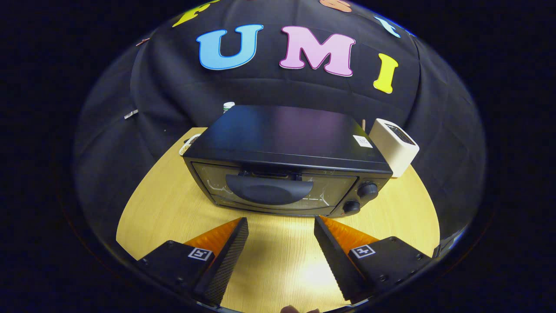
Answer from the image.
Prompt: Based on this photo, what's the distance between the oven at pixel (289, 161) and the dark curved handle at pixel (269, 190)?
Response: Around 4.8cm.

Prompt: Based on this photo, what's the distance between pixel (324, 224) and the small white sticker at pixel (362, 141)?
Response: Around 17.5cm.

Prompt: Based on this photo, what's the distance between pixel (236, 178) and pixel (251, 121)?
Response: Around 12.9cm.

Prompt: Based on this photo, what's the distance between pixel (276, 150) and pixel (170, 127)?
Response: Around 91.8cm.

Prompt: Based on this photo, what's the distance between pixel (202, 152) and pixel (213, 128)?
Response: Around 7.3cm.

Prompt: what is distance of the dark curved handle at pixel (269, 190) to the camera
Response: Around 17.3cm.

